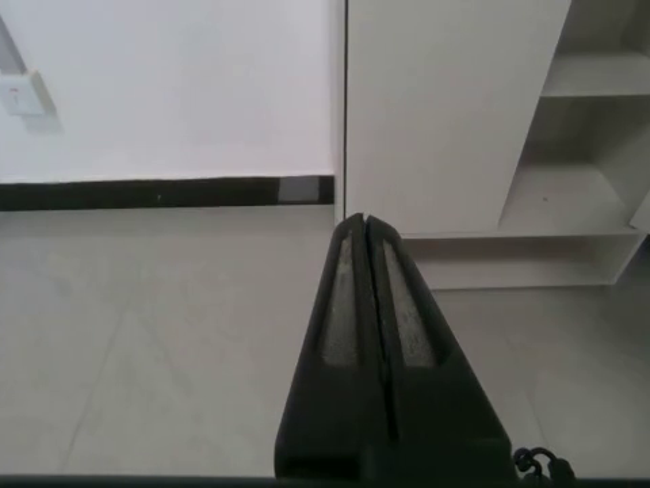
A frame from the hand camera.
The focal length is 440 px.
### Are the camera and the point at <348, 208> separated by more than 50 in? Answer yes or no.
No

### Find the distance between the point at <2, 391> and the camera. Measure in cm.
Approximately 69.7 cm

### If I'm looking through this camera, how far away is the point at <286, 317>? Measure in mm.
Approximately 792 mm

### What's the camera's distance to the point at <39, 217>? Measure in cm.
Approximately 98.3 cm

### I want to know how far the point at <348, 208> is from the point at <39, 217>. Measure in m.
Approximately 0.733 m

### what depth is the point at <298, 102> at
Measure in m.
Approximately 0.857 m

